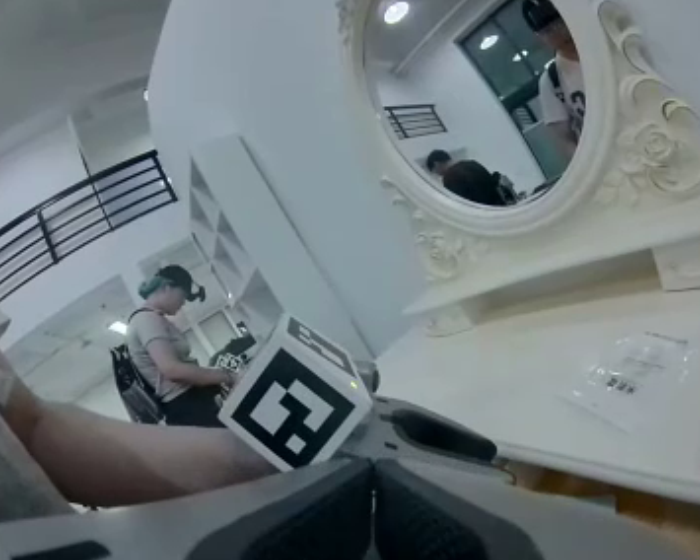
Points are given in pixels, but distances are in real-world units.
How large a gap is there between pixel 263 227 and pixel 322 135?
20.92 inches

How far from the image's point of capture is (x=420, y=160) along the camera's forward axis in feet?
2.318

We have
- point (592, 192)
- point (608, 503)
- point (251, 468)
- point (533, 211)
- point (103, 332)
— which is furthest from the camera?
point (103, 332)

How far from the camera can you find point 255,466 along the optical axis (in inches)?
7.13

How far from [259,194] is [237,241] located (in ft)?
0.793

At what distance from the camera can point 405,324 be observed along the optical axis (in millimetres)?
1092

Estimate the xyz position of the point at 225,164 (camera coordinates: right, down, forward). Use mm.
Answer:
(-580, -543, 1331)

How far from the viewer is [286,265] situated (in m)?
1.332

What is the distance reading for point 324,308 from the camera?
1.350 metres

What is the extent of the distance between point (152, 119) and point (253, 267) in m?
2.651

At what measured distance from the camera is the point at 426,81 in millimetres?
606

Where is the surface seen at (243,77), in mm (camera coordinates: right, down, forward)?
(-461, -865, 1145)

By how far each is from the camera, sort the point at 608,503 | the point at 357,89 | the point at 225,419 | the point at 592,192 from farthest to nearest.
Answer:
the point at 357,89
the point at 592,192
the point at 608,503
the point at 225,419

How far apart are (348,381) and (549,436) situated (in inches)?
9.49

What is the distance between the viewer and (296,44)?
838 millimetres

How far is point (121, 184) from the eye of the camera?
3084 millimetres

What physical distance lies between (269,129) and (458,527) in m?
1.374

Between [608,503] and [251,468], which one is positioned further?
[608,503]

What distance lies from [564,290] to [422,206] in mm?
378

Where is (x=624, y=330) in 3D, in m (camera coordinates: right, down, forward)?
(0.363, 0.059, 0.301)

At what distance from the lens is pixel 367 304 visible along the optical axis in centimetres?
123.8

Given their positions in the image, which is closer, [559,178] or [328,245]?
[559,178]

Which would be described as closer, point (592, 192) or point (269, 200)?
point (592, 192)
